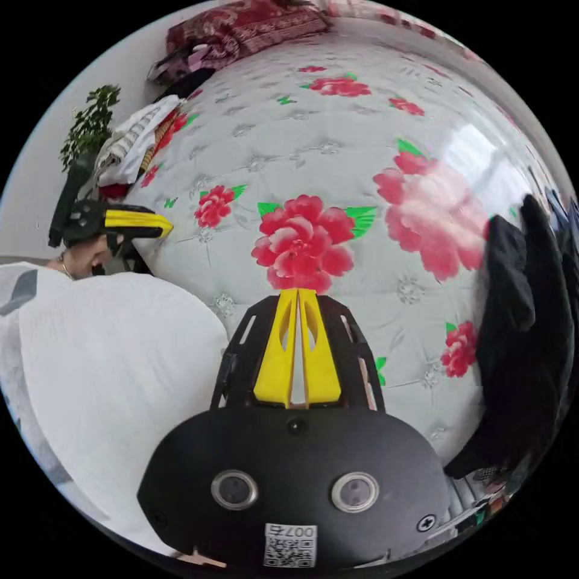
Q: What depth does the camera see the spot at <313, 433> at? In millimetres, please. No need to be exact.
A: 42 mm.
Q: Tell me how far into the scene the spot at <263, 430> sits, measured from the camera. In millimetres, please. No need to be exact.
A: 43 mm.
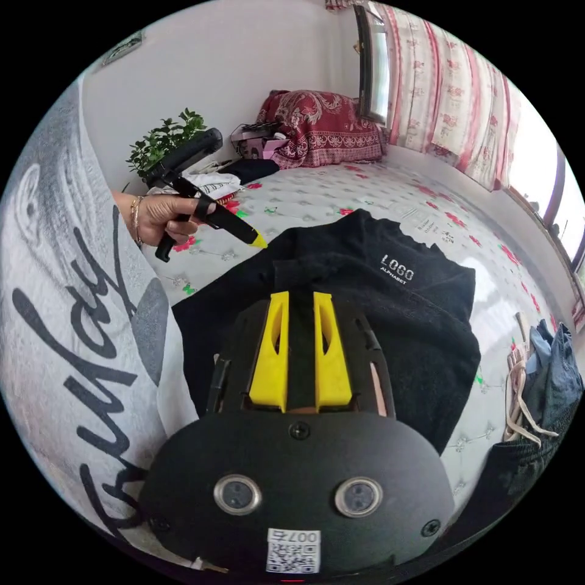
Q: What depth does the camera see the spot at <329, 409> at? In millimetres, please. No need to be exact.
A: 58 mm.
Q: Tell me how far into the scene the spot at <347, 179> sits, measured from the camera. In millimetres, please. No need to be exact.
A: 943 mm.
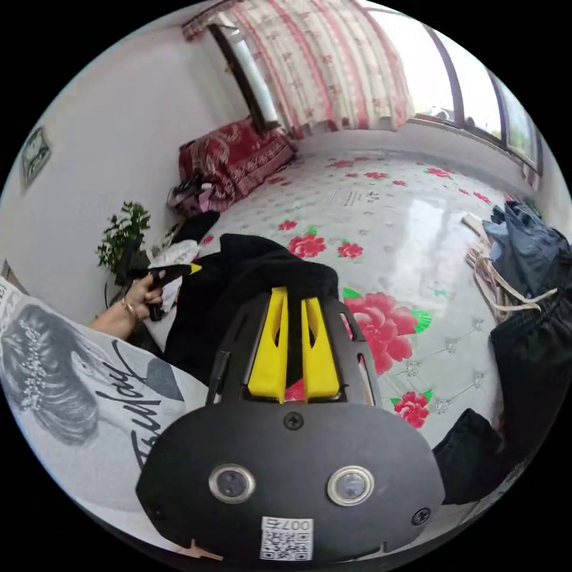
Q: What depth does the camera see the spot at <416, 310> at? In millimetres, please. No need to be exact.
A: 407 mm.
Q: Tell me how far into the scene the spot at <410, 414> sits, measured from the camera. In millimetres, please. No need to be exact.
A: 266 mm.
